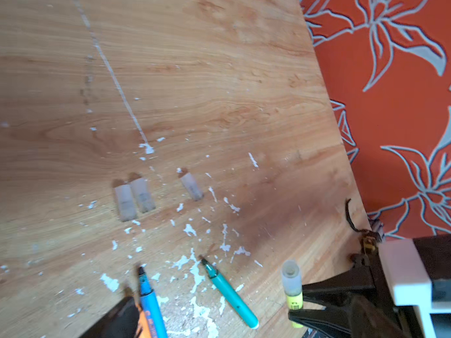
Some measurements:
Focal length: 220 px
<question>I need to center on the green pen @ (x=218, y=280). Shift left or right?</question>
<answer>Left</answer>
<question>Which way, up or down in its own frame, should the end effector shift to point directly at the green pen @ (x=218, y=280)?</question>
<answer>Down</answer>
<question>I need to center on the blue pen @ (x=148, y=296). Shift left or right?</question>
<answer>Left</answer>
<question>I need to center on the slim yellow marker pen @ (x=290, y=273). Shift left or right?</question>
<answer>Right</answer>
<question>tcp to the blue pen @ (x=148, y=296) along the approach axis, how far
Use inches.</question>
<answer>3.6 in</answer>
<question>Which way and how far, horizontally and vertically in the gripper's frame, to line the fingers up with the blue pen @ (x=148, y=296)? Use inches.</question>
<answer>3.7 in left, 4.4 in down</answer>
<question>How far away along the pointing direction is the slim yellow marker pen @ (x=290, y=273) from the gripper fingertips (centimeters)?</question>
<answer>6.5 cm</answer>
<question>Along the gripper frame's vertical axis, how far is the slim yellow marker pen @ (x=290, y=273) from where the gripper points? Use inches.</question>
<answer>2.1 in down</answer>
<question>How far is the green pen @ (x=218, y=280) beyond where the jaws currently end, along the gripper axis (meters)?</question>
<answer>0.138 m</answer>
